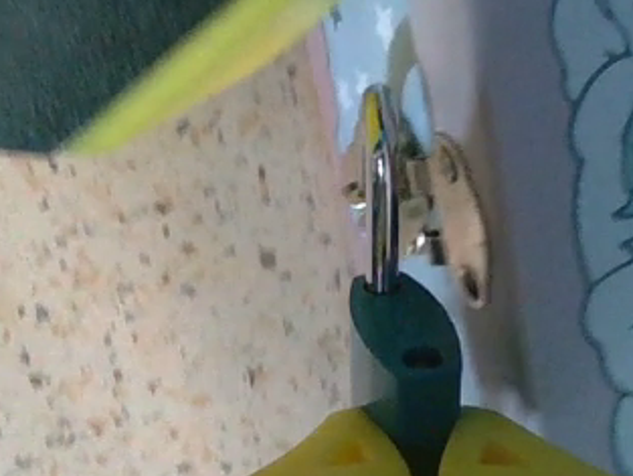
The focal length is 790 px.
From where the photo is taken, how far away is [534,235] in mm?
90

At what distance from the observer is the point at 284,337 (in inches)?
6.54

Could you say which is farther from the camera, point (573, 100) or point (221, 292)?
point (221, 292)

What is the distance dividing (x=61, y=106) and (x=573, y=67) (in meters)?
0.05

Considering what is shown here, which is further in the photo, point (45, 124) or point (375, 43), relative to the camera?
point (375, 43)

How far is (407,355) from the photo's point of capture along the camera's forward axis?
0.09m

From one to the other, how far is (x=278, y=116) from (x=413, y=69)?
5.8 centimetres

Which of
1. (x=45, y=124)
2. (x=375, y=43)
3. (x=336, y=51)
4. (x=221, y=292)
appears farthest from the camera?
(x=221, y=292)

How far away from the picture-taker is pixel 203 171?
0.500ft

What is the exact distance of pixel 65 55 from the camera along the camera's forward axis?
74 millimetres

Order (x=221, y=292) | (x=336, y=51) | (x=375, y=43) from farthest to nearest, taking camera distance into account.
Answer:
(x=221, y=292)
(x=336, y=51)
(x=375, y=43)

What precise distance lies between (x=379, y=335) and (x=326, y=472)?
0.060 ft

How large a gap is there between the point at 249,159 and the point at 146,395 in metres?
0.05

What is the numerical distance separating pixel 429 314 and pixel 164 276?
0.07 meters

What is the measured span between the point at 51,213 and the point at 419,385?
8.7 cm

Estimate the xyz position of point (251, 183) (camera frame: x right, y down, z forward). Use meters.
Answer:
(-0.012, -0.011, 0.156)

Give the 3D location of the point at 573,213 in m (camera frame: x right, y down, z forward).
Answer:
(0.030, -0.003, 0.090)

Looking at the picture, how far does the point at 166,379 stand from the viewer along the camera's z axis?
0.16 m

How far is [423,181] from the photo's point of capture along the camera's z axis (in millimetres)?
104

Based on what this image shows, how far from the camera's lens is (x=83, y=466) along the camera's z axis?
16.0 cm

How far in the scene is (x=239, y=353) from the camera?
16.4cm

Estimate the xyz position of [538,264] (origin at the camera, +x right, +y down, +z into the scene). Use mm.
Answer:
(26, 3, 91)
